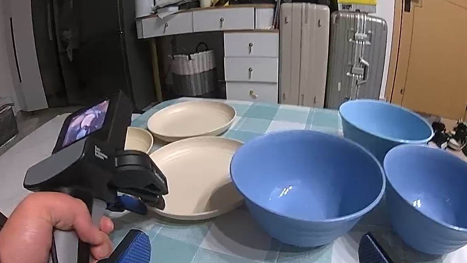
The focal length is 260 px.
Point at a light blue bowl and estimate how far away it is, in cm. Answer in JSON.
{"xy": [441, 204], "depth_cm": 28.5}
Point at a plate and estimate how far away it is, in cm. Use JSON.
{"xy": [194, 117], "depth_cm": 58.0}
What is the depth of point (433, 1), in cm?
131.2
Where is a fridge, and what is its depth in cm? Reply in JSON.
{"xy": [111, 59], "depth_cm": 158.6}
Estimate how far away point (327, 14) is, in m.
1.224
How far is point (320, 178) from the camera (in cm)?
33.6
